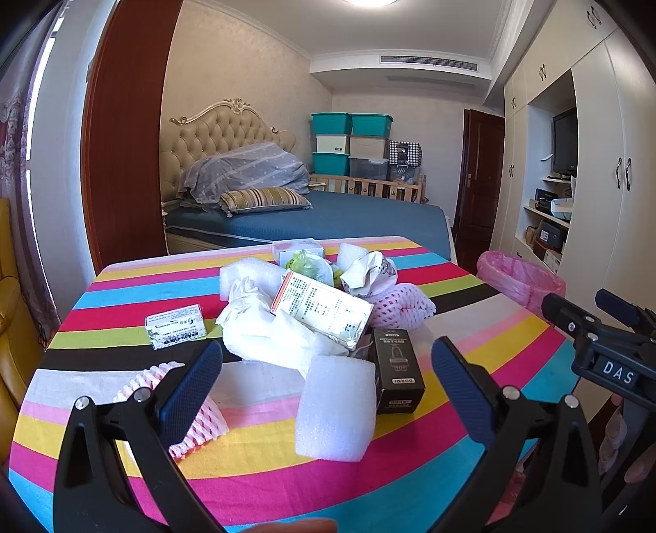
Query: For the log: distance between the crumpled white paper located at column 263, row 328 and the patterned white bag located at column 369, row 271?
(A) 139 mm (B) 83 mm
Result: A
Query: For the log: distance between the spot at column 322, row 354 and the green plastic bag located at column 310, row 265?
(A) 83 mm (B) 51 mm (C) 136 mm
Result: C
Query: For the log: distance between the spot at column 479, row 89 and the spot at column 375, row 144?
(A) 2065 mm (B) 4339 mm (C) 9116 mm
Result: A
